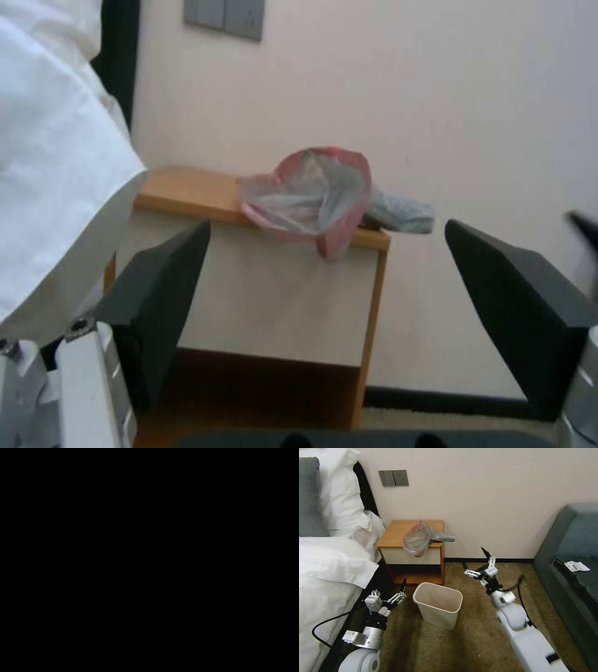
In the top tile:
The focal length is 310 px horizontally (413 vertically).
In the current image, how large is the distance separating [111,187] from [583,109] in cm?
110.7

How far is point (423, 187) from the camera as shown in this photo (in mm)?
790

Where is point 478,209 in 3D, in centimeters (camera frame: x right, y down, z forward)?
(48.6, -2.8, 81.9)

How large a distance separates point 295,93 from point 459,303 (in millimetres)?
621

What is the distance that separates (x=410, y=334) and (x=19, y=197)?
2.833ft

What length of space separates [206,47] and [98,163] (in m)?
0.600

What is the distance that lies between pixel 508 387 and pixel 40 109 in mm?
1159

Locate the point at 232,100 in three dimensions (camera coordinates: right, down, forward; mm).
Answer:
(-152, -213, 703)

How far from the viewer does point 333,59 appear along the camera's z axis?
718mm

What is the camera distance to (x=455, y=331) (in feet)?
2.831

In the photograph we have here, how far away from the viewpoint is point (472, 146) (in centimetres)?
79.1

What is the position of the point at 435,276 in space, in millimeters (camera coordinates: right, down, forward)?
(372, 108, 830)

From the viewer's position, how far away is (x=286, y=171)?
1.875 feet

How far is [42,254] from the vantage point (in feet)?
0.466

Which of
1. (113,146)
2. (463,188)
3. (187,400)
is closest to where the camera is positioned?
(113,146)

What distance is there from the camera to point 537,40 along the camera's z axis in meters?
0.772

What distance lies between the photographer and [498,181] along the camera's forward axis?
815mm

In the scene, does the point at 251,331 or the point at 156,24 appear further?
the point at 156,24

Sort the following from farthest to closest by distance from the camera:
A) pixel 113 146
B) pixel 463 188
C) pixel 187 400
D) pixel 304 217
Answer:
1. pixel 463 188
2. pixel 187 400
3. pixel 304 217
4. pixel 113 146

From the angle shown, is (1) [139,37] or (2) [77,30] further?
(1) [139,37]

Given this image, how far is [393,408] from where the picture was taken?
854 millimetres

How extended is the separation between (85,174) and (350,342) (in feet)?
1.290
